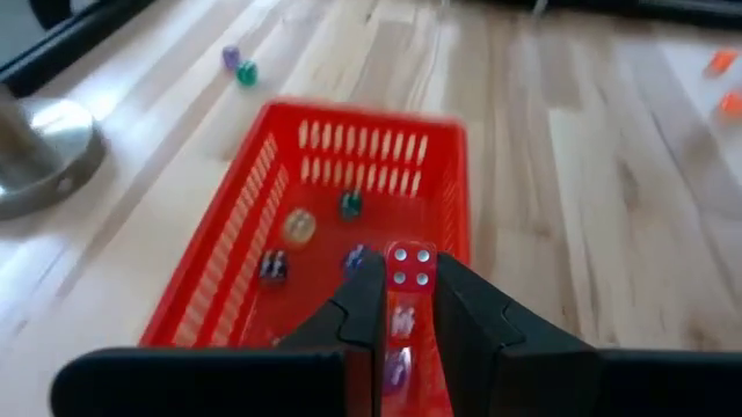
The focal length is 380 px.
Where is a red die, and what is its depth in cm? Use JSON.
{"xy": [410, 256], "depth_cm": 9.6}
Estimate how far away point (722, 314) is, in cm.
20.4
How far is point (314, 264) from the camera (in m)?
0.211
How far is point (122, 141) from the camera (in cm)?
27.0
